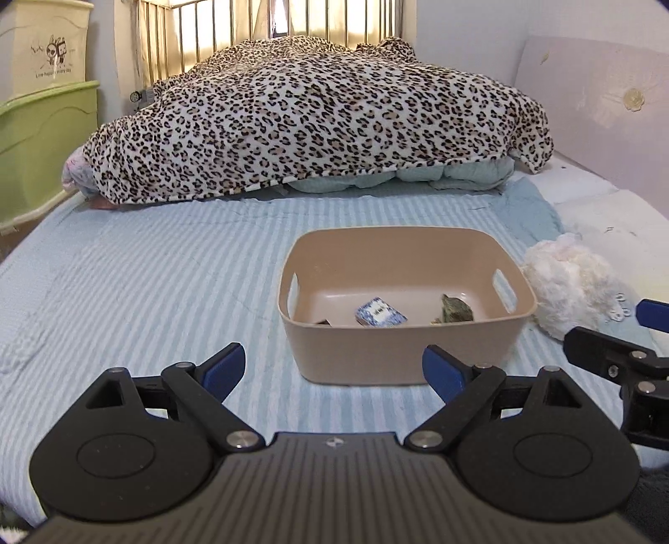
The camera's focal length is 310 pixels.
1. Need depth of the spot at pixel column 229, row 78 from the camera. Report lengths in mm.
759
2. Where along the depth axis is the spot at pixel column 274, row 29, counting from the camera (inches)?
59.0
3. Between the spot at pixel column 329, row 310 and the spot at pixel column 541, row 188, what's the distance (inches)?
28.8
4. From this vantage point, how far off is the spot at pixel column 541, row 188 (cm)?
74.4
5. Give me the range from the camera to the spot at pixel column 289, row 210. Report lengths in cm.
73.3
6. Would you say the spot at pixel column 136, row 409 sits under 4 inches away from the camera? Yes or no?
yes
